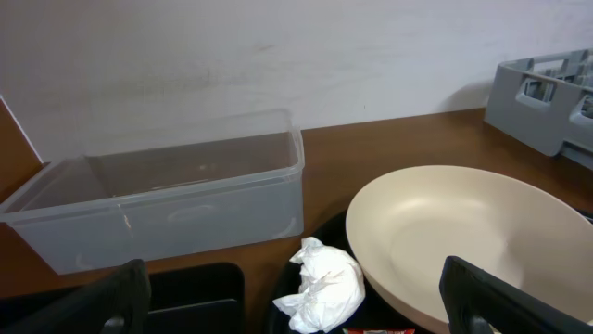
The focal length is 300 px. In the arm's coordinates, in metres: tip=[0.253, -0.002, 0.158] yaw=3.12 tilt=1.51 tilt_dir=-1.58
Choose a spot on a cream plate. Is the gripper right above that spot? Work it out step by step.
Cream plate: at (433, 212)
Where the gripper would land: below the image
Gap right in the image ≈ 0.139 m
Gap up in the image ≈ 0.213 m
Image right, in the arm's axes = (cos(yaw), sin(yaw)) = (cos(3.12), sin(3.12)) = (-1.000, 0.022)
Image up, in the arm's axes = (-sin(yaw), cos(yaw)) = (-0.022, -1.000)
Move = gap right · image right + gap up · image up = 0.139 · (-1.000, 0.022) + 0.213 · (-0.022, -1.000) = (-0.144, -0.210) m
New position = tip + move = (0.253, -0.002) + (-0.144, -0.210) = (0.109, -0.212) m
Distance to move = √((-0.144)² + (-0.210)²) = 0.255 m
Lined up (within 0.02 m)? 0.255 ≥ 0.02, so no
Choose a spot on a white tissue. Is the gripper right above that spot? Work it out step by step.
White tissue: at (326, 301)
Where the gripper would land: below the image
Gap right in the image ≈ 0.007 m
Gap up in the image ≈ 0.091 m
Image right, in the arm's axes = (cos(yaw), sin(yaw)) = (cos(3.12), sin(3.12)) = (-1.000, 0.022)
Image up, in the arm's axes = (-sin(yaw), cos(yaw)) = (-0.022, -1.000)
Move = gap right · image right + gap up · image up = 0.007 · (-1.000, 0.022) + 0.091 · (-0.022, -1.000) = (-0.009, -0.091) m
New position = tip + move = (0.253, -0.002) + (-0.009, -0.091) = (0.244, -0.093) m
Distance to move = √((-0.009)² + (-0.091)²) = 0.091 m
Lined up (within 0.02 m)? 0.091 ≥ 0.02, so no
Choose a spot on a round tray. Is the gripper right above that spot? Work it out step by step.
Round tray: at (375, 315)
Where the gripper would land: below the image
Gap right in the image ≈ 0.047 m
Gap up in the image ≈ 0.094 m
Image right, in the arm's axes = (cos(yaw), sin(yaw)) = (cos(3.12), sin(3.12)) = (-1.000, 0.022)
Image up, in the arm's axes = (-sin(yaw), cos(yaw)) = (-0.022, -1.000)
Move = gap right · image right + gap up · image up = 0.047 · (-1.000, 0.022) + 0.094 · (-0.022, -1.000) = (-0.049, -0.093) m
New position = tip + move = (0.253, -0.002) + (-0.049, -0.093) = (0.204, -0.095) m
Distance to move = √((-0.049)² + (-0.093)²) = 0.105 m
Lined up (within 0.02 m)? 0.105 ≥ 0.02, so no
